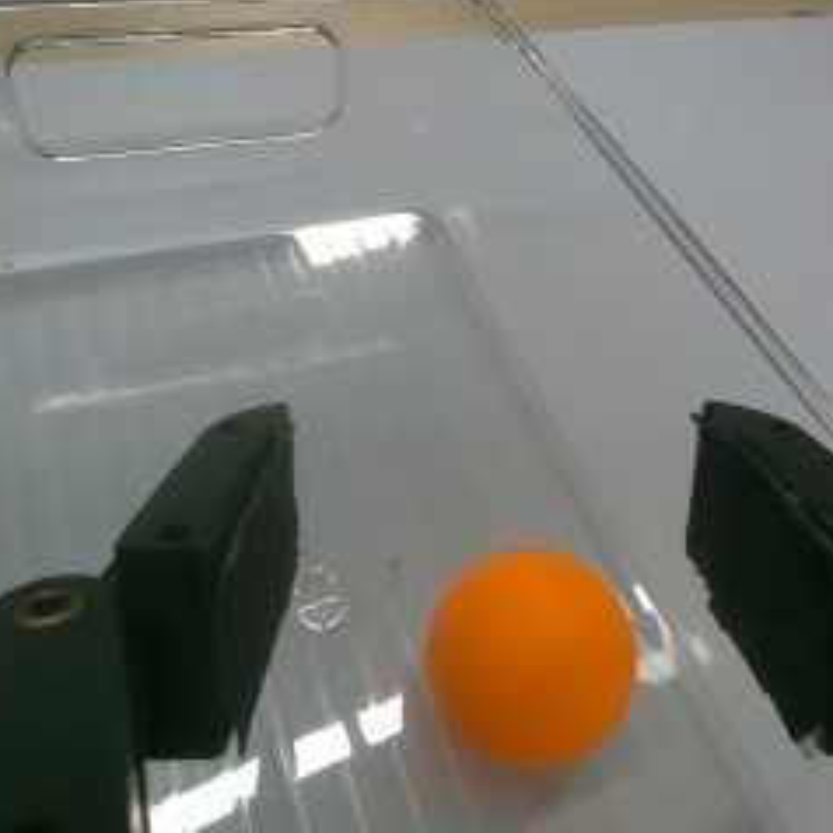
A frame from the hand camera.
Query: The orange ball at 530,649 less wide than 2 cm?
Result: No
